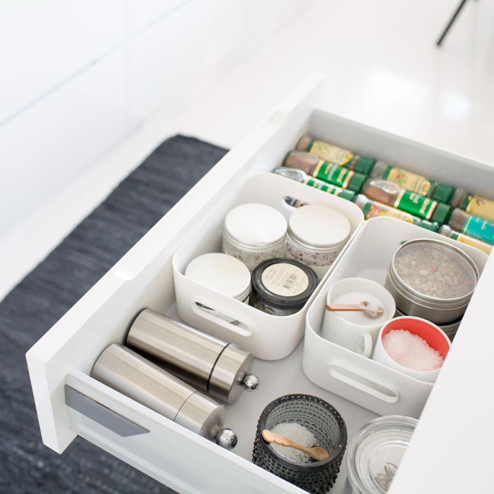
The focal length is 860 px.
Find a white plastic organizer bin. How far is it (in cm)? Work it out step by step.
Position in the image: (350, 363)
Opposite edges: (356, 402), (385, 218)
Span in the image = √((385 - 356)² + (402 - 218)²) = 186 px
Actual span ≈ 19.5 cm
Distance = focal length · actual span / span in the image = 860 · 19.5 / 186 = 90.2 cm
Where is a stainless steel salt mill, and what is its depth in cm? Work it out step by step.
Position in the image: (162, 393)
Opposite edges: (99, 356), (236, 437)
Span in the image = √((236 - 99)² + (437 - 356)²) = 159 px
Actual span ≈ 15.7 cm
Distance = focal length · actual span / span in the image = 860 · 15.7 / 159 = 84.9 cm
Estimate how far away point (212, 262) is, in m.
0.971
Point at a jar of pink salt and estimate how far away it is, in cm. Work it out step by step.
Position in the image: (431, 279)
Opposite edges: (389, 262), (471, 296)
Span in the image = √((471 - 389)² + (296 - 262)²) = 89 px
Actual span ≈ 9.8 cm
Distance = focal length · actual span / span in the image = 860 · 9.8 / 89 = 94.7 cm
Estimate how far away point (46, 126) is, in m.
1.535
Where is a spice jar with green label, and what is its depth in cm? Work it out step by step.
Position in the image: (406, 200)
Opposite edges: (364, 184), (448, 216)
Span in the image = √((448 - 364)² + (216 - 184)²) = 90 px
Actual span ≈ 11.6 cm
Distance = focal length · actual span / span in the image = 860 · 11.6 / 90 = 110.8 cm
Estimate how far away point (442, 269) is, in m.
0.976
